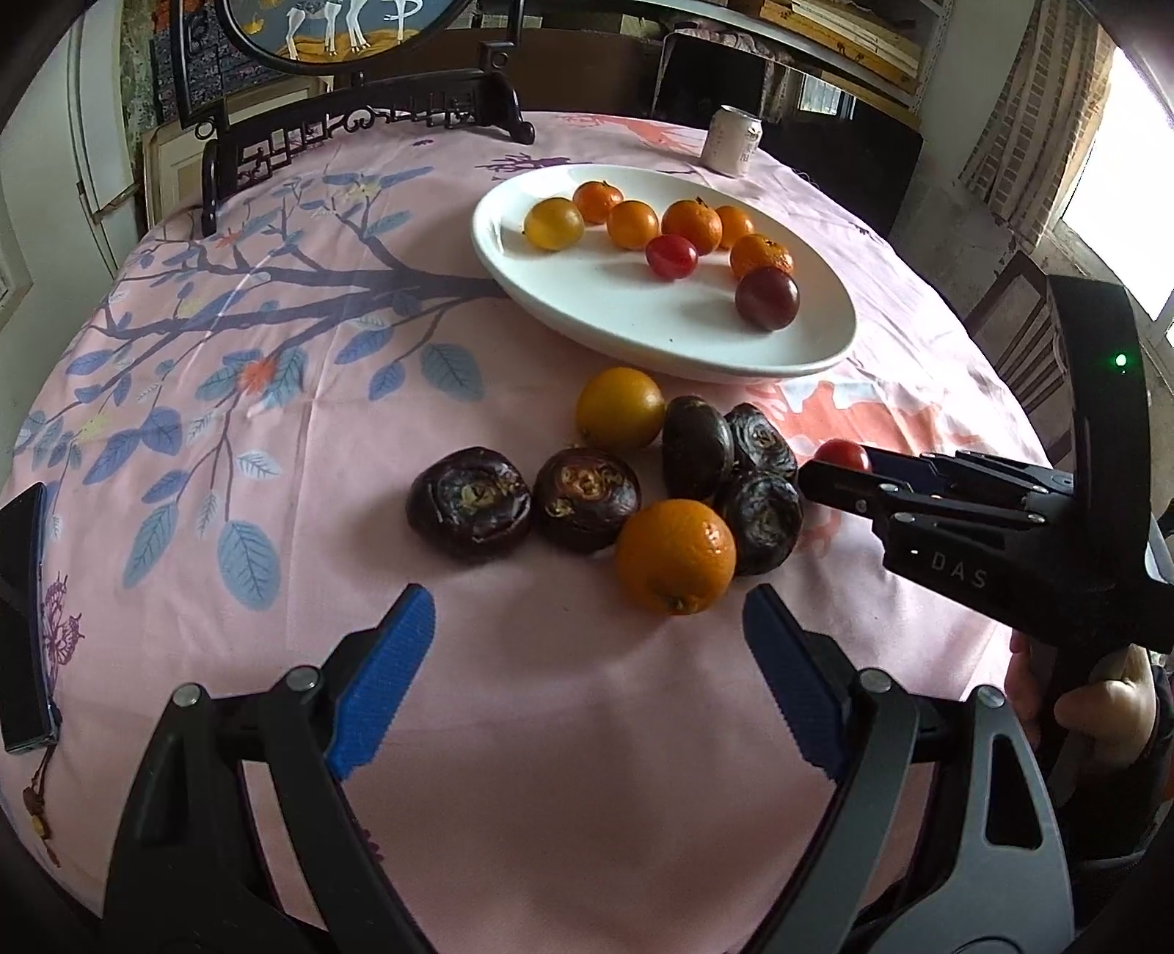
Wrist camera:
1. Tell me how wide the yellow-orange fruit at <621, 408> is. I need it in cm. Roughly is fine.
The yellow-orange fruit at <621, 408> has a width of 4cm.
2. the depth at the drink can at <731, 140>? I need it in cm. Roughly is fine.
The distance from the camera to the drink can at <731, 140> is 42cm.
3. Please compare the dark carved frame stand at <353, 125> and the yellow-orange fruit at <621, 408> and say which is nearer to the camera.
Depth-wise, of the dark carved frame stand at <353, 125> and the yellow-orange fruit at <621, 408>, the nearer is the yellow-orange fruit.
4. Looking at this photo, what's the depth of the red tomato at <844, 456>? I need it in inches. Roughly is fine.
The distance between the lens and the red tomato at <844, 456> is 7in.
